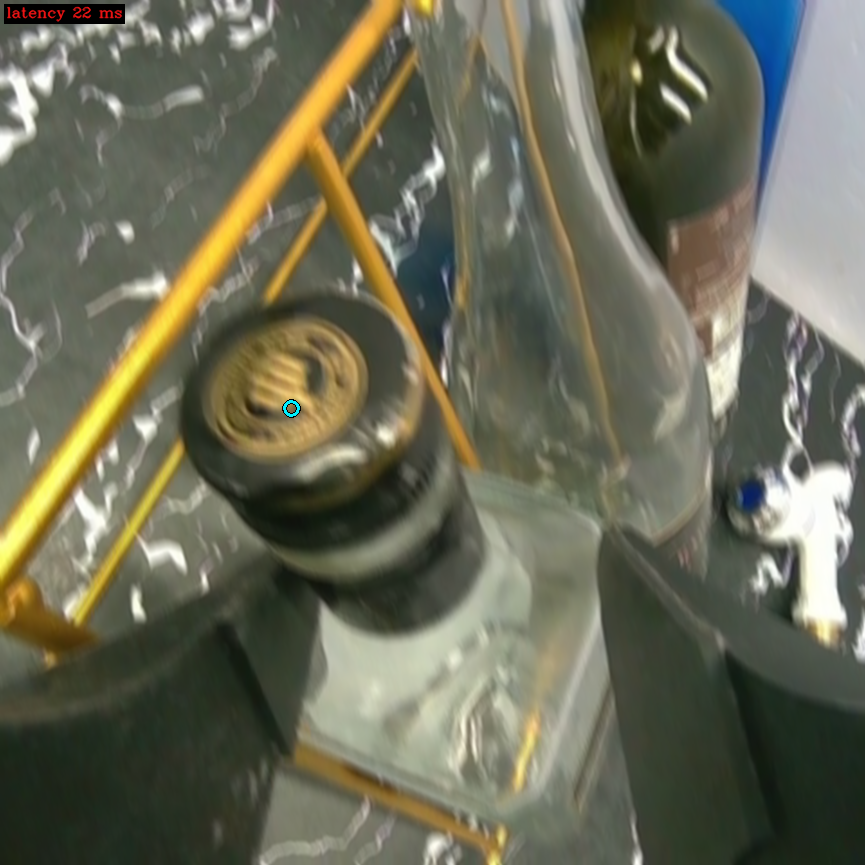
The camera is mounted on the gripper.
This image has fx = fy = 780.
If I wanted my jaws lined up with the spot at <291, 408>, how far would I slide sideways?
left 1.8 cm
